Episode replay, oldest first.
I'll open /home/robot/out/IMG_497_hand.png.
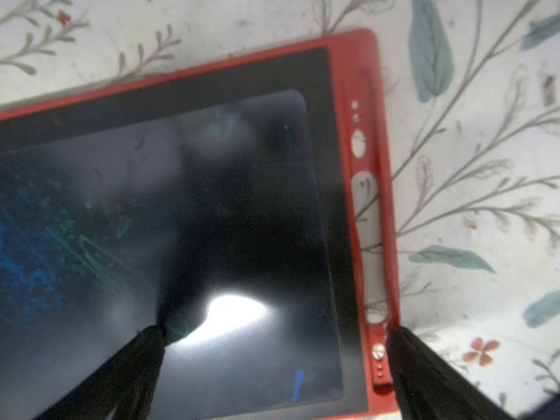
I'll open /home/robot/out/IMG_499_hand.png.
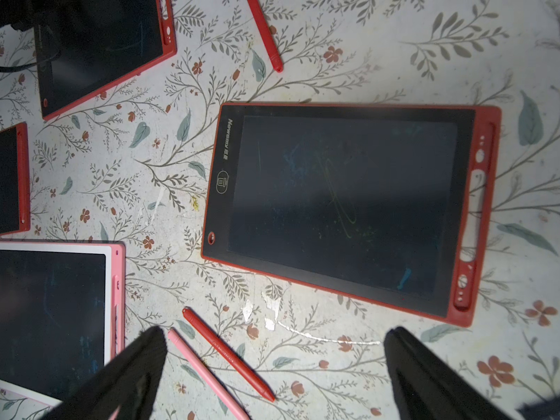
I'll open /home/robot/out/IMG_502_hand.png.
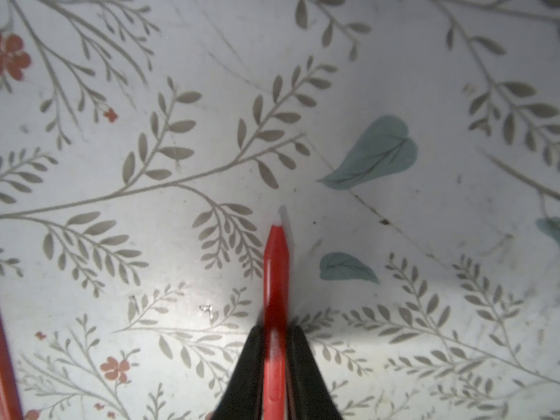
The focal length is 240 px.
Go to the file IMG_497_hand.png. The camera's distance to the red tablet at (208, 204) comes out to 8.4 centimetres.
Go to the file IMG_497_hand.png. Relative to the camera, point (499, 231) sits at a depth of 9.1 centimetres.
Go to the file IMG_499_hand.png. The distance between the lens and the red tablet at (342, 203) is 19.2 centimetres.
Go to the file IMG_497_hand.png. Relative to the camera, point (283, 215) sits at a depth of 8.5 centimetres.
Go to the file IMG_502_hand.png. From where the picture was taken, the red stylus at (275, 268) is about 8.7 centimetres away.
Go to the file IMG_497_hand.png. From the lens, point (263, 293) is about 9.4 centimetres away.
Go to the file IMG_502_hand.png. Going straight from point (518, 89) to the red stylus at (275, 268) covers 9.4 centimetres.
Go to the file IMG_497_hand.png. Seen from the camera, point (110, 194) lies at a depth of 8.4 centimetres.
